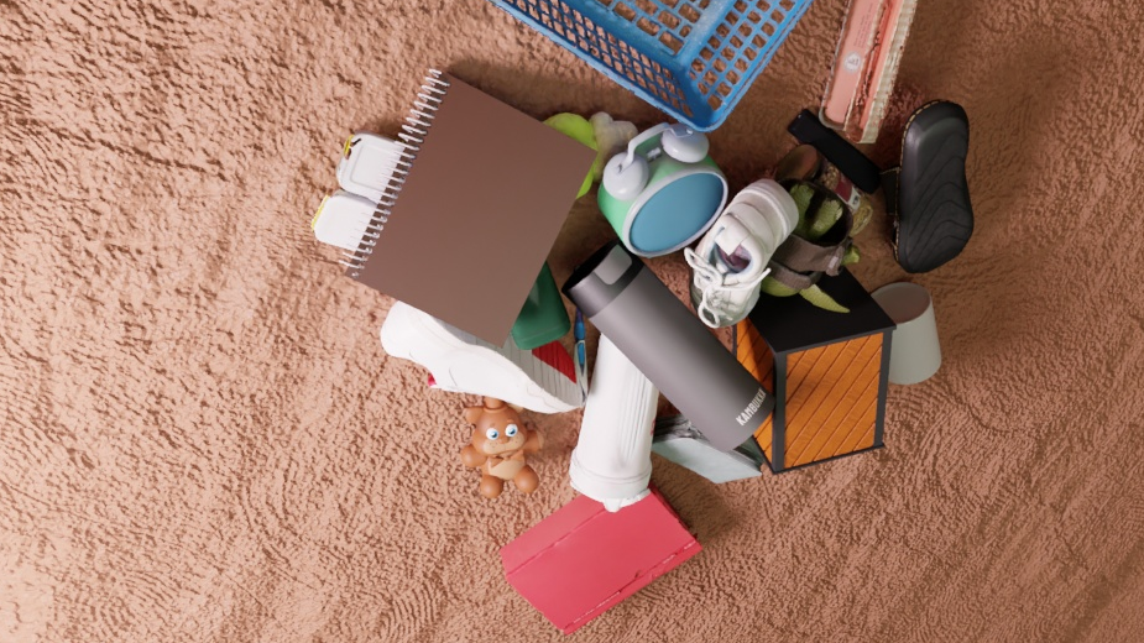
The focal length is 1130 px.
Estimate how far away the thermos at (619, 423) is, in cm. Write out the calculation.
Opposite edges: (622, 353), (605, 509)
Actual size parallel to the image plane ~ 17.8 cm
Size in the image = sqrt((622 - 605)**2 + (509 - 353)**2) = 157 px
Depth = focal length * actual size / size in the image = 1130 * 17.8 / 157 = 128.1 cm
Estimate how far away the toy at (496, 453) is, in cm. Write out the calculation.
Opposite edges: (492, 398), (492, 498)
Actual size parallel to the image plane ~ 11.3 cm
Size in the image = 498 - 398 = 100 px
Depth = focal length * actual size / size in the image = 1130 * 11.3 / 100 = 127.7 cm
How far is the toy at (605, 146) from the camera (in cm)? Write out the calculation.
Opposite edges: (553, 114), (588, 193)
Actual size parallel to the image plane ~ 8.4 cm
Size in the image = sqrt((588 - 553)**2 + (193 - 114)**2) = 86 px
Depth = focal length * actual size / size in the image = 1130 * 8.4 / 86 = 110.4 cm
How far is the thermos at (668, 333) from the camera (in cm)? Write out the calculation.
Opposite edges: (584, 261), (753, 433)
Actual size parallel to the image plane ~ 25.1 cm
Size in the image = sqrt((753 - 584)**2 + (433 - 261)**2) = 241 px
Depth = focal length * actual size / size in the image = 1130 * 25.1 / 241 = 117.7 cm
